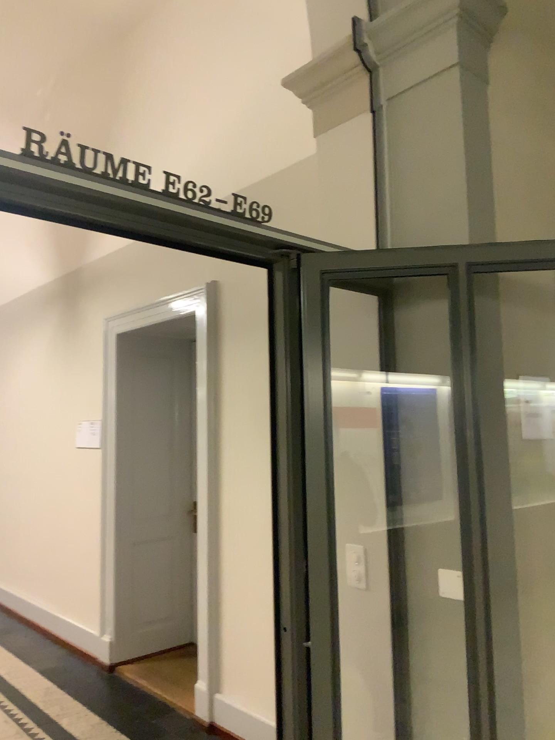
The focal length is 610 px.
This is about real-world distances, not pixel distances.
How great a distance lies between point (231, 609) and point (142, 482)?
1505mm

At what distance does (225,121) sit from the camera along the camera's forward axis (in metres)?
3.66

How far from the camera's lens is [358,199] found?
7.15 feet

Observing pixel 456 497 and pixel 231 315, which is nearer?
pixel 456 497

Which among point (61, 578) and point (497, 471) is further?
point (61, 578)

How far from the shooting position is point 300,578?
1.58 meters

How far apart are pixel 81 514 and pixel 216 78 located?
3216 millimetres

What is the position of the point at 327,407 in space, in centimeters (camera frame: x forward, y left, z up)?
(157, -13, -12)

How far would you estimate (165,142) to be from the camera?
423 centimetres

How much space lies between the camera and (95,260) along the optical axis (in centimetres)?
488

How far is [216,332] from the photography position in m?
3.59

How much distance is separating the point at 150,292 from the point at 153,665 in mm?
2585

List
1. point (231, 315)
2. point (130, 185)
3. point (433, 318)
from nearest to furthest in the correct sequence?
point (130, 185) < point (433, 318) < point (231, 315)

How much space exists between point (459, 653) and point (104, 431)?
11.0ft

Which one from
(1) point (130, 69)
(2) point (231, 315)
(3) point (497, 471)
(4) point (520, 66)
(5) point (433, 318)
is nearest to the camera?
(3) point (497, 471)

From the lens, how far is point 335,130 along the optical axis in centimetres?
230

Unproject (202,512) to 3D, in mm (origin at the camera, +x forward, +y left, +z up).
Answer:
(3459, 417, -843)

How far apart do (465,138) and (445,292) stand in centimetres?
48

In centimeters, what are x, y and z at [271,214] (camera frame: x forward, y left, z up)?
(322, 2, 78)

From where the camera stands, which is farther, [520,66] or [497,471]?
[520,66]

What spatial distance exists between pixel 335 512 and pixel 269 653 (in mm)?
1536

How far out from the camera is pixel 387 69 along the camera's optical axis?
210cm

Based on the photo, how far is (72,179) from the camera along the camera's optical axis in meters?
1.30
